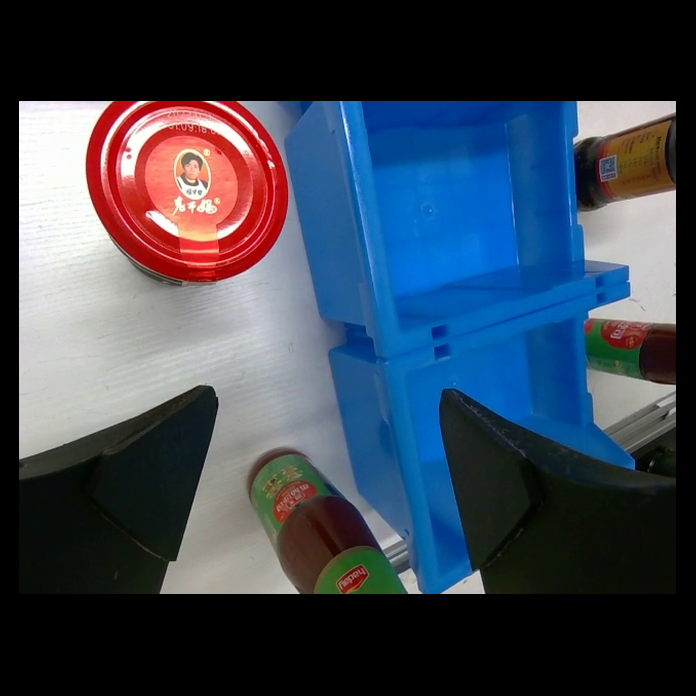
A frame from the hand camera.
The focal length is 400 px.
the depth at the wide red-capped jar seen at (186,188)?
Roughly 5.3 inches
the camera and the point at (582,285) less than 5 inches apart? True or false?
False
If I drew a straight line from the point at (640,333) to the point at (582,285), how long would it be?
Roughly 5.6 inches
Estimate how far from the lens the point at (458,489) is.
Roughly 4.9 inches
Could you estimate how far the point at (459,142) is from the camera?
Roughly 13.1 inches
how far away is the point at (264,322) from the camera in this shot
Roughly 11.4 inches
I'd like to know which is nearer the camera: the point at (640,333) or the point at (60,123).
The point at (60,123)
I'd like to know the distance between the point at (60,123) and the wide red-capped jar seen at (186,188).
Roughly 6.2 inches
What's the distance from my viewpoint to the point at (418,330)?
Roughly 8.3 inches
